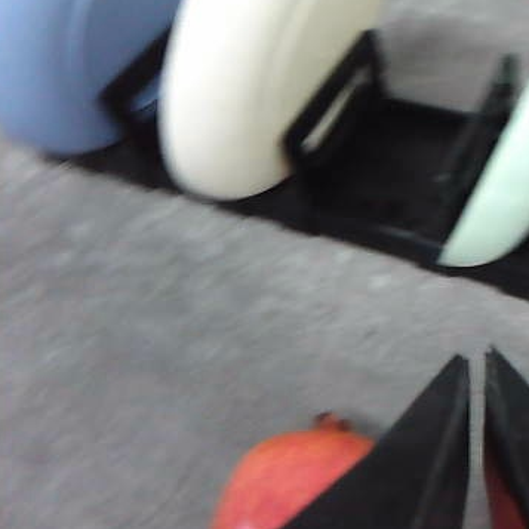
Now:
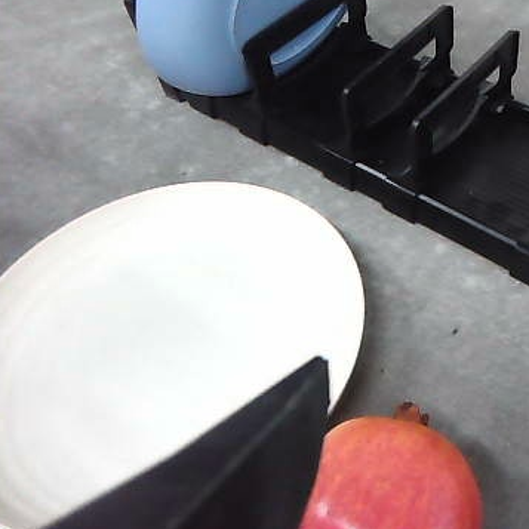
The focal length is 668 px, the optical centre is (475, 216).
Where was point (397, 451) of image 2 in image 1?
[313, 462]
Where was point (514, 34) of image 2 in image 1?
[374, 33]
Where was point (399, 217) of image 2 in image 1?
[301, 232]
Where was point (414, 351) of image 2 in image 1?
[333, 363]
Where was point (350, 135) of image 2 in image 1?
hidden
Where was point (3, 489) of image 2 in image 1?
out of view
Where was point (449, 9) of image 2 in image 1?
hidden
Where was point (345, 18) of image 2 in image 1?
hidden
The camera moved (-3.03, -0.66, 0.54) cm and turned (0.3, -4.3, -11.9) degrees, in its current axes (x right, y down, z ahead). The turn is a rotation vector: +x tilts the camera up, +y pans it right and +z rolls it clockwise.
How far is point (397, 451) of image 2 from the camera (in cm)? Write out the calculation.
Match in image 1: (313, 462)
Lens distortion: small
Corrected for the turn = (313, 462) rotated by (-0.3, 4.3, 11.9) degrees = (318, 429)
Disparity in x = 318 − 397 = -79 px
Pixels from centre = 318 − 475 = -157 px
Depth = (focal length × move right − pixels from centre × move ahead) ÷ disparity = (668 × (-3.03) − (-157) × 0.54) ÷ (-79) = (-2024.04 − (-84.78)) ÷ (-79) = -1939.26 ÷ (-79) = 24.5 cm
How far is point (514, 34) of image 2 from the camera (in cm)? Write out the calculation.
Match in image 1: (374, 33)
Lens distortion: small
Corrected for the turn = (374, 33) rotated by (-0.3, 4.3, 11.9) degrees = (464, 26)
Disparity in x = 464 − 514 = -50 px
Pixels from centre = 464 − 475 = -11 px
Depth = (focal length × move right − pixels from centre × move ahead) ÷ disparity = (668 × (-3.03) − (-11) × 0.54) ÷ (-50) = (-2024.04 − (-5.94)) ÷ (-50) = -2018.1 ÷ (-50) = 40.4 cm
